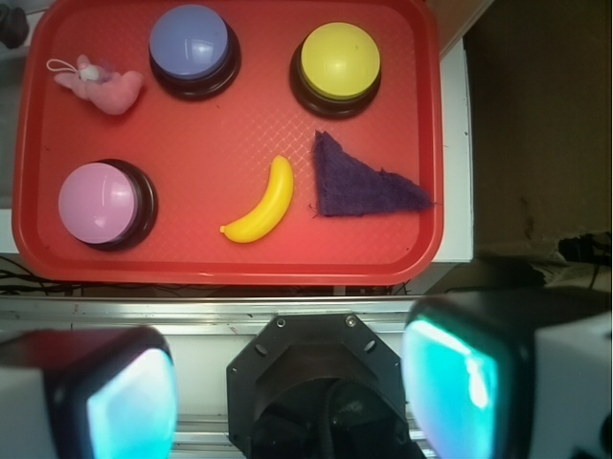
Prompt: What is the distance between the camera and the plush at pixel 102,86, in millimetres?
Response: 273 millimetres

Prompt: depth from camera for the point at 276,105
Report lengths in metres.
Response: 0.29 metres

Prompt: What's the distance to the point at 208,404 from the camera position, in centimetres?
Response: 28 centimetres

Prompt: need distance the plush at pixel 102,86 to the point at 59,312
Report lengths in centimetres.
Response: 21 centimetres

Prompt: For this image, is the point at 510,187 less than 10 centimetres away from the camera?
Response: no

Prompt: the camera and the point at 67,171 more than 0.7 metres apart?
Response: no

